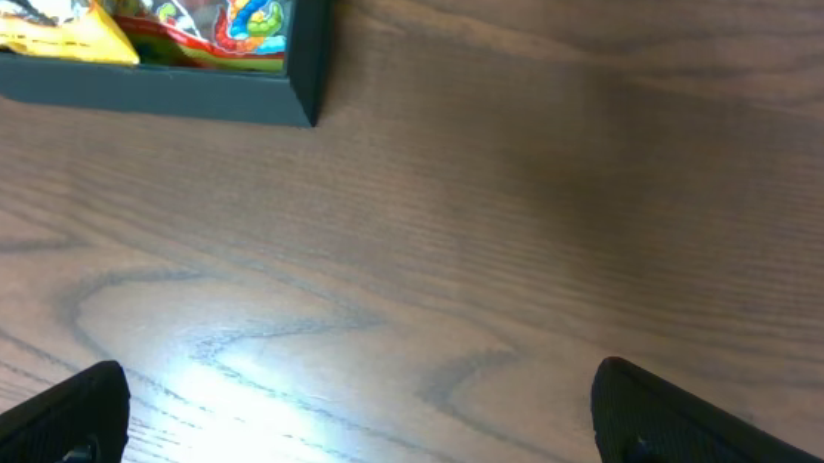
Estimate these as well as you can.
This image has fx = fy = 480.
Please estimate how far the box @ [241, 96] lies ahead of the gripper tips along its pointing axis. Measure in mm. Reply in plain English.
The remaining forward travel before the fingers are even with the box @ [241, 96] is 188 mm.

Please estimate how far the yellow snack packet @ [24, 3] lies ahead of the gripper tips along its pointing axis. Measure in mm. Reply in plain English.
The remaining forward travel before the fingers are even with the yellow snack packet @ [24, 3] is 191 mm.

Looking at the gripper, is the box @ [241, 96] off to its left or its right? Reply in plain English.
To grasp the box @ [241, 96], the jaws have to slide left.

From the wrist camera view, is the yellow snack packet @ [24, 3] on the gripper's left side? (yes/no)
yes

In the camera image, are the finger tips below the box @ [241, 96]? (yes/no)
Yes.

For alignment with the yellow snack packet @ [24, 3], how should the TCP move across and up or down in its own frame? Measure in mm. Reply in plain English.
To line the gripper up with the yellow snack packet @ [24, 3] in its own frame, it should move 168 mm to the left and 71 mm up.

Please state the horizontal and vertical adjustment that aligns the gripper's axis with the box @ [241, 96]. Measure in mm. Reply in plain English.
To line the gripper up with the box @ [241, 96] in its own frame, it should move 61 mm to the left and 25 mm up.

